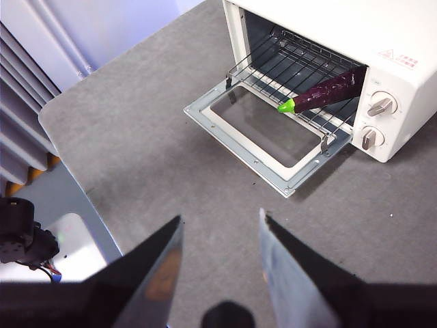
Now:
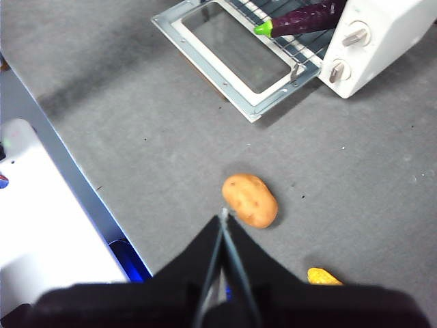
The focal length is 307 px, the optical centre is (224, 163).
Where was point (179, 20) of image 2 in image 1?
[208, 107]
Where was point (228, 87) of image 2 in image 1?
[259, 165]
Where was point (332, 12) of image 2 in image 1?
[352, 83]
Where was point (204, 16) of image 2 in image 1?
[231, 98]
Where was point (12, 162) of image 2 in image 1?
[65, 256]
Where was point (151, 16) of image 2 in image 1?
[183, 107]
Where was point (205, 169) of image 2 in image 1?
[244, 250]
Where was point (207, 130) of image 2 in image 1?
[243, 208]
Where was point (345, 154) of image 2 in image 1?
[395, 221]
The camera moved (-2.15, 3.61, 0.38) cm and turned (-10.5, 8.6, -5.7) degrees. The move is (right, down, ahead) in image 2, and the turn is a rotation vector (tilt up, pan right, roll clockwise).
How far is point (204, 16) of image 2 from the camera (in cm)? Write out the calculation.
Match in image 1: (231, 98)
Lens distortion: small
With the camera's turn undone = (231, 98) rotated by (10.5, -8.6, 5.7) degrees = (194, 34)
Parallax in y = 34 − 16 = 18 px
Pixels from centre = 34 − 163 = -129 px
Depth = (focal length × move down − pixels from centre × move ahead) ÷ parallax = (307 × 3.61 − (-129) × 0.38) ÷ 18 = (1108.27 − (-49.02)) ÷ 18 = 1157.29 ÷ 18 = 64.3 cm
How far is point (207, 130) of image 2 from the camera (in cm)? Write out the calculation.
Match in image 1: (243, 208)
Lens distortion: small
With the camera's turn undone = (243, 208) rotated by (10.5, -8.6, 5.7) degrees = (195, 151)
Parallax in y = 151 − 130 = 21 px
Pixels from centre = 151 − 163 = -12 px
Depth = (focal length × move down − pixels from centre × move ahead) ÷ parallax = (307 × 3.61 − (-12) × 0.38) ÷ 21 = (1108.27 − (-4.56)) ÷ 21 = 1112.83 ÷ 21 = 53.0 cm
